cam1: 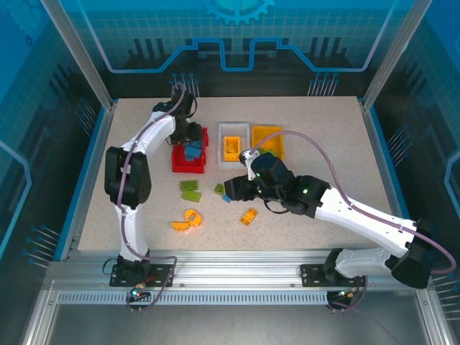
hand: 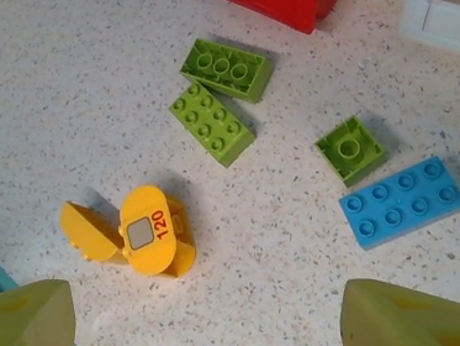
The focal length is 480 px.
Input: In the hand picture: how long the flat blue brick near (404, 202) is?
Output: 0.064 m
